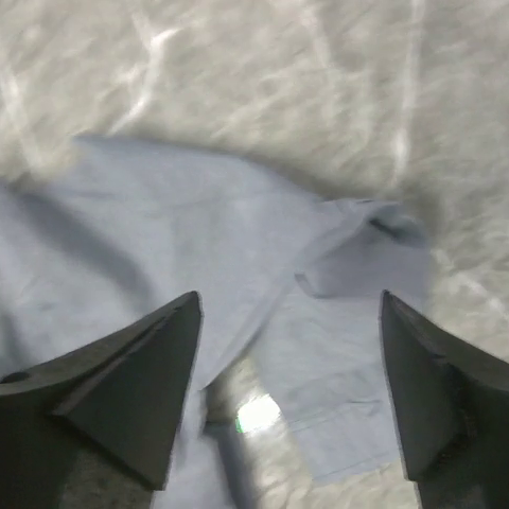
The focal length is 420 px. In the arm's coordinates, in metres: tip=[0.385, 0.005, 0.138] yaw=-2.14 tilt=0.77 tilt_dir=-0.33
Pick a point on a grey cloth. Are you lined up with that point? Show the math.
Grey cloth: at (65, 260)
Going straight down, the gripper lands at: (339, 256)
Offset right in the picture ≈ -0.191 m
Offset up in the picture ≈ -0.006 m
Picture right, in the arm's axes = (cos(yaw), sin(yaw)) = (cos(-2.14), sin(-2.14)) = (-0.539, -0.842)
Picture up, in the arm's axes = (-sin(yaw), cos(yaw)) = (0.842, -0.539)
Move = offset right · picture right + offset up · picture up = -0.191 · (-0.539, -0.842) + (-0.006) · (0.842, -0.539) = (0.098, 0.164) m
Goal = tip + move = (0.385, 0.005) + (0.098, 0.164) = (0.483, 0.169) m
Distance to move = √(0.098² + 0.164²) = 0.191 m
Lined up (within 0.02 m)? 0.191 ≥ 0.02, so no
